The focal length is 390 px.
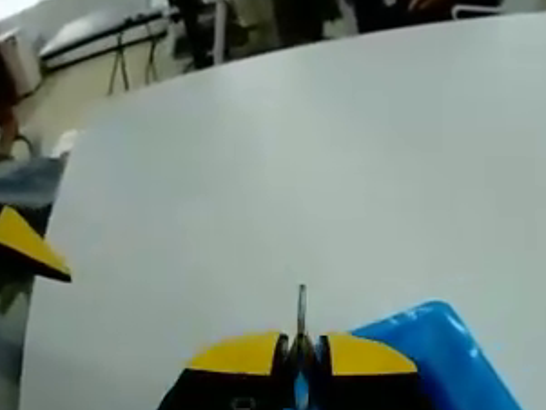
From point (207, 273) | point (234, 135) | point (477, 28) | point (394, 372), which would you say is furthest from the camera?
point (477, 28)

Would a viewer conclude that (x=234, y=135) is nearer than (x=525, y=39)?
Yes

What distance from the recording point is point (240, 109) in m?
0.496

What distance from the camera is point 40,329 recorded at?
257 millimetres

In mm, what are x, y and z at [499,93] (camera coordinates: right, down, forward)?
(302, -140, 433)

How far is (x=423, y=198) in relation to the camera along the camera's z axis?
31.2 cm

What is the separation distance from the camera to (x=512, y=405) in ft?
0.410

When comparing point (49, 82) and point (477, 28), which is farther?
point (49, 82)

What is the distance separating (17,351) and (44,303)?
0.050m

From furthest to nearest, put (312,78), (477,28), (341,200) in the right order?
(477,28)
(312,78)
(341,200)

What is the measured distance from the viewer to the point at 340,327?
0.770 ft

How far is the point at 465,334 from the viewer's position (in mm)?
157

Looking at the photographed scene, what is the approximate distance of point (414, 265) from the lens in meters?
0.261

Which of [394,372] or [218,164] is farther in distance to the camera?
[218,164]

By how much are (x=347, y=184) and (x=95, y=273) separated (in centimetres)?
23.6

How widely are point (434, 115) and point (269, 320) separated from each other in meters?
0.310

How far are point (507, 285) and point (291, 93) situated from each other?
1.252 ft

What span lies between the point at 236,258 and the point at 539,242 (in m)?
0.238

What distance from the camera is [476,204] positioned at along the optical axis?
0.965 feet

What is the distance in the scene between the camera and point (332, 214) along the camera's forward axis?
317 mm

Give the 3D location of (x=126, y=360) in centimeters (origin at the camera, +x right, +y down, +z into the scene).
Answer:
(-9.9, 10.8, 23.4)

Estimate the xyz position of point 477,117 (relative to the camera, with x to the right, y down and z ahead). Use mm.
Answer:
(241, -98, 398)

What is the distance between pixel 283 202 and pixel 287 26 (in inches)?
94.76
